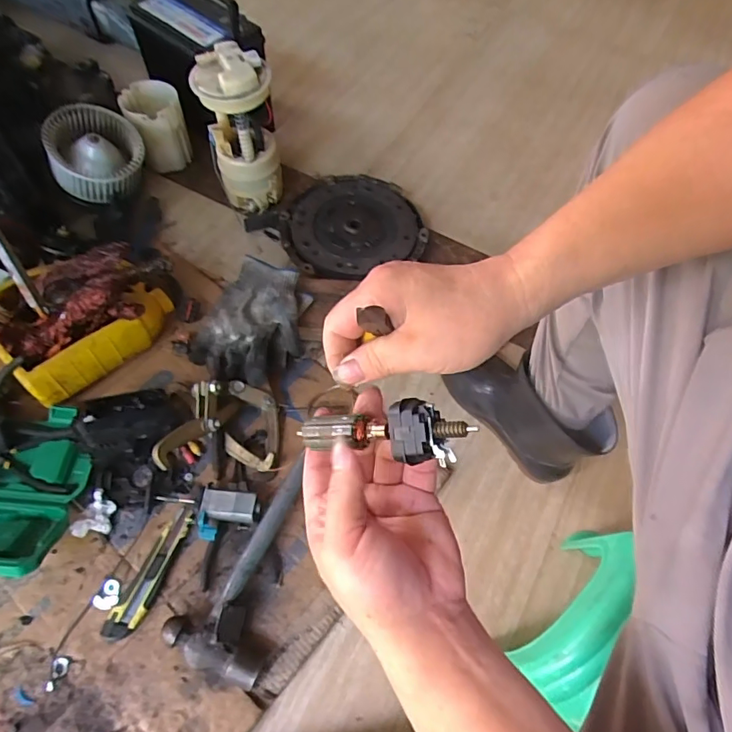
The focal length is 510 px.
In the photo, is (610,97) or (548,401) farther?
(610,97)

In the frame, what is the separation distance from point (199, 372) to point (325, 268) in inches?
10.41

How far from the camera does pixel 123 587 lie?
627 mm

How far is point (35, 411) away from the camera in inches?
27.86

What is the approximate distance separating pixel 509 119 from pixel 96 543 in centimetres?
106.4

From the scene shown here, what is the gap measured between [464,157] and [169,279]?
62.8cm

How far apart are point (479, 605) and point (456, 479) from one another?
0.162m

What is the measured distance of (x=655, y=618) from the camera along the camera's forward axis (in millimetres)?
318

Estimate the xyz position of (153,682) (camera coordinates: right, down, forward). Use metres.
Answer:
(-0.244, 0.363, 0.580)

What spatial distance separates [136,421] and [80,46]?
3.735 ft

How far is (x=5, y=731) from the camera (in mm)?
556

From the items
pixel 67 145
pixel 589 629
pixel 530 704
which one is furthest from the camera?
pixel 67 145

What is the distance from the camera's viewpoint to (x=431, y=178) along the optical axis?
0.998 meters

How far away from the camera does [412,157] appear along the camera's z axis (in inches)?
40.88

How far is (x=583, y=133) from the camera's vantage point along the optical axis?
103.8 centimetres

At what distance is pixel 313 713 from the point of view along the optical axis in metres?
0.579

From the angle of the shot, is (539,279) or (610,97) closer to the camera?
(539,279)

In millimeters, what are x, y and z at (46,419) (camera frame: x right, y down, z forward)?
(-447, 75, 706)

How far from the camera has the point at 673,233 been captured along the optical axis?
0.910 ft

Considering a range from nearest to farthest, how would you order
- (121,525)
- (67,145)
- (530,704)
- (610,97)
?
(530,704)
(121,525)
(67,145)
(610,97)

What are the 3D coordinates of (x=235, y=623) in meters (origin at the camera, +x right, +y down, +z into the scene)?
(-0.150, 0.296, 0.583)

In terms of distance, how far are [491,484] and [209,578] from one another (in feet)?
1.298

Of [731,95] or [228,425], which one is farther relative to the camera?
[228,425]
